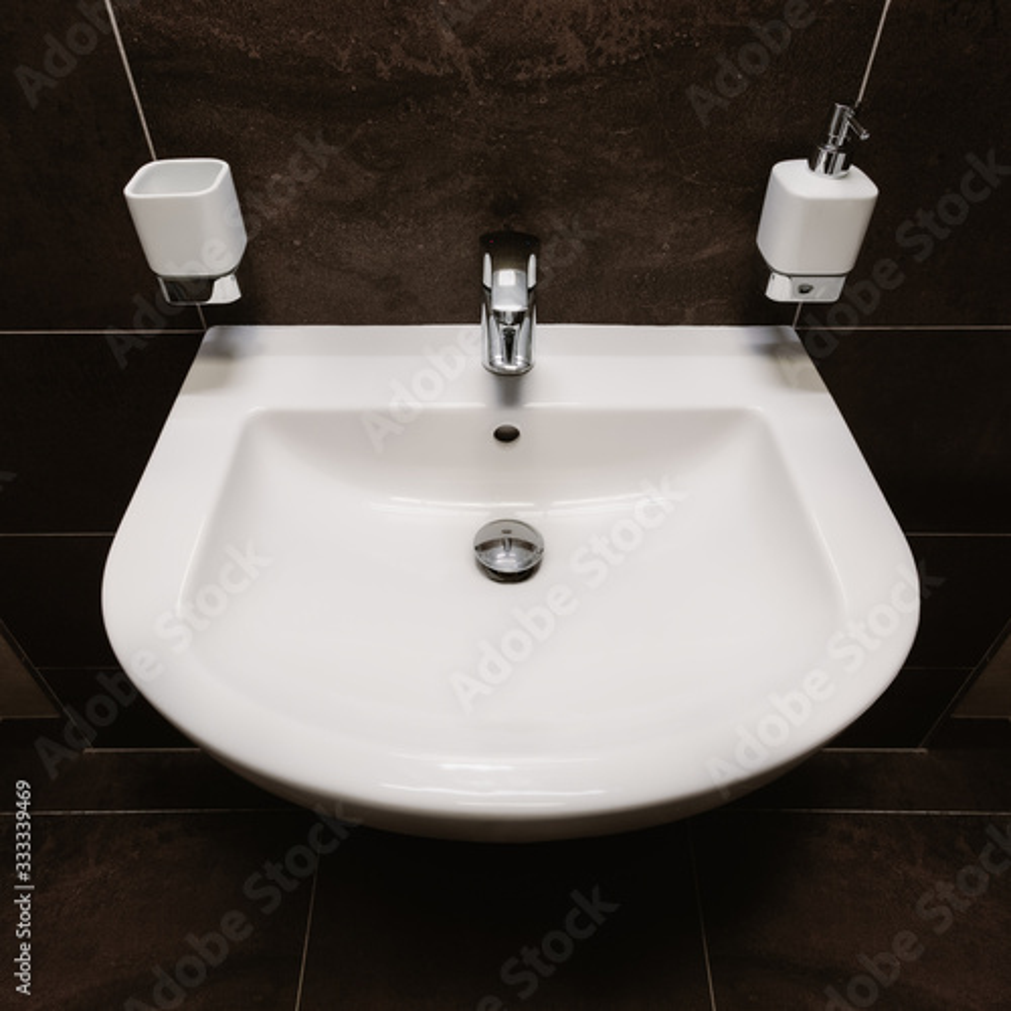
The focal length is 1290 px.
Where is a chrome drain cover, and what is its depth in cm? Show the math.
Pixel: (508, 550)
Edges: (474, 544), (542, 557)
Size in pixels = √((542 - 474)² + (557 - 544)²) = 69 px
Physical size ≈ 5.9 cm
Distance = focal length · physical size / size in pixels = 1290 · 5.9 / 69 = 110.3 cm
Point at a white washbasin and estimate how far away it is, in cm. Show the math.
Pixel: (468, 666)
Edges: (110, 569), (916, 587)
Size in pixels = √((916 - 110)² + (587 - 569)²) = 806 px
Physical size ≈ 64.5 cm
Distance = focal length · physical size / size in pixels = 1290 · 64.5 / 806 = 103.2 cm
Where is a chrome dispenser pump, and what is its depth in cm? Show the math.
Pixel: (815, 217)
Edges: (793, 300), (848, 106)
Size in pixels = √((848 - 793)² + (300 - 106)²) = 202 px
Physical size ≈ 16.0 cm
Distance = focal length · physical size / size in pixels = 1290 · 16.0 / 202 = 102.2 cm
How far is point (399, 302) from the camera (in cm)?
115.3
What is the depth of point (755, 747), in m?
0.864
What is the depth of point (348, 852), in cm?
151.8
